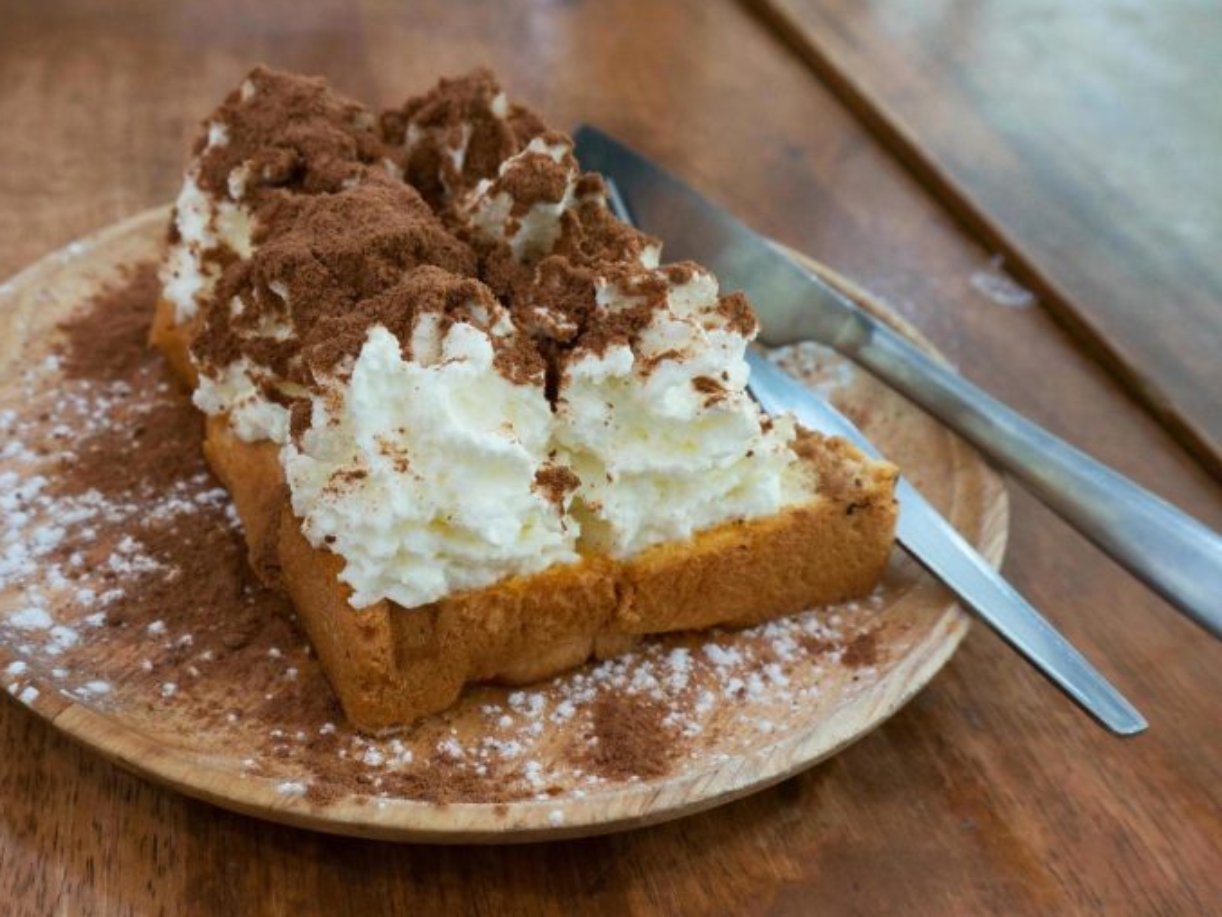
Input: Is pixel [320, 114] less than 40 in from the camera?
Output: Yes.
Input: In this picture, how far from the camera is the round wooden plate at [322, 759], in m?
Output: 0.344 m.
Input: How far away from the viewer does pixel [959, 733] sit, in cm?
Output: 37.9 cm.
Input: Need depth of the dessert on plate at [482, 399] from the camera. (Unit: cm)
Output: 35.6 cm.
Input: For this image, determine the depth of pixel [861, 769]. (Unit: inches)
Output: 14.5 in.
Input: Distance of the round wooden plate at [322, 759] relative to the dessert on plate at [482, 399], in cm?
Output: 7.2 cm.
